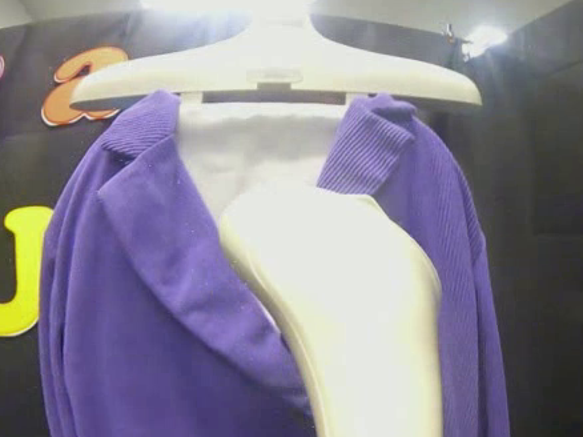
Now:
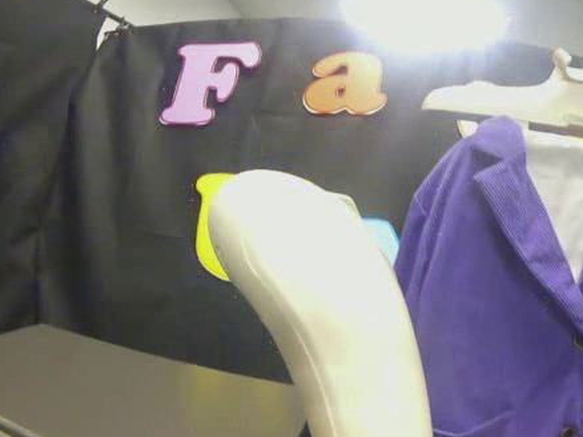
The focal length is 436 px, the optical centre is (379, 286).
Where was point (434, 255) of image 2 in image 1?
[67, 308]
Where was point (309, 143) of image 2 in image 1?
[47, 162]
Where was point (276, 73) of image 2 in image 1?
[17, 87]
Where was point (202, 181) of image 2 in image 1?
out of view
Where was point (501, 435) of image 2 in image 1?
out of view
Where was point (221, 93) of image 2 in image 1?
out of view
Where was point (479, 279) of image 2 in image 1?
[128, 343]
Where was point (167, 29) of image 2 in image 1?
out of view
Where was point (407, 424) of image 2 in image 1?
moved
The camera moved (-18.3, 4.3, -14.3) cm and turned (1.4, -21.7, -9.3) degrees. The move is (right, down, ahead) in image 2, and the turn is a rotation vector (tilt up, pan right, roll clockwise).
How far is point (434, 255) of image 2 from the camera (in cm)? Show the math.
Same point in image 1: (67, 308)
Lens distortion: too large to triangulate
Depth by eye ≈ 47.7 cm
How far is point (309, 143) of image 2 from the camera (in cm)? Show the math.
Same point in image 1: (47, 162)
Lens distortion: too large to triangulate
Depth by eye ≈ 106.7 cm
